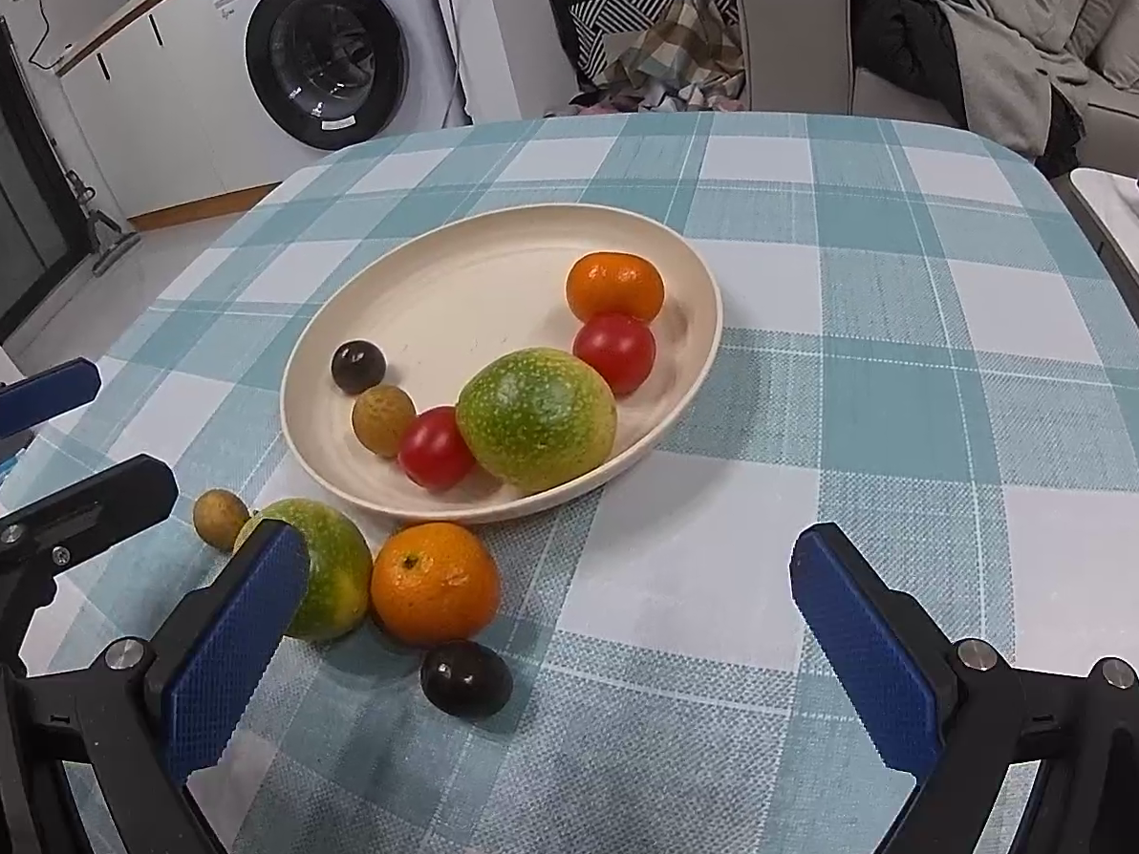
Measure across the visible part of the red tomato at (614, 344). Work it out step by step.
Real span ≈ 3.2 cm
Endpoints: (589, 319), (647, 377)
Span in the image = sqrt((647 - 589)^2 + (377 - 319)^2) = 82 px
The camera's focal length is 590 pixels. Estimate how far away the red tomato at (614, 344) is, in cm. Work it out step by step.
Depth = focal length * real span / span in the image = 590 * 3.2 / 82 = 23.0 cm
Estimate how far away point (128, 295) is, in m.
1.653
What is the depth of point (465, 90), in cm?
131.9
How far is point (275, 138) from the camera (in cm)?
154.2
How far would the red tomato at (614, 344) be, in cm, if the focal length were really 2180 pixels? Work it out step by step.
Depth = focal length * real span / span in the image = 2180 * 3.2 / 82 = 85.1 cm
